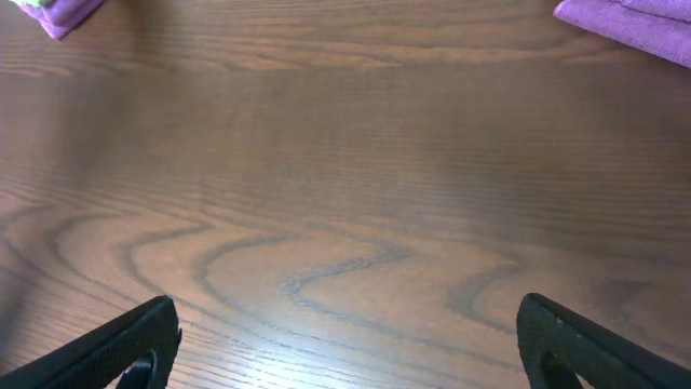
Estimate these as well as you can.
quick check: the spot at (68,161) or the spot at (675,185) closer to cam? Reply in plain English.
From the camera's viewpoint, the closer of the spot at (68,161) and the spot at (675,185) is the spot at (675,185).
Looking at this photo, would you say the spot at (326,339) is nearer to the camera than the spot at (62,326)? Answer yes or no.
Yes
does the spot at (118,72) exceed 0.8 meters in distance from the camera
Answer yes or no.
No
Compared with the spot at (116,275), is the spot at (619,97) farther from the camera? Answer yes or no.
No
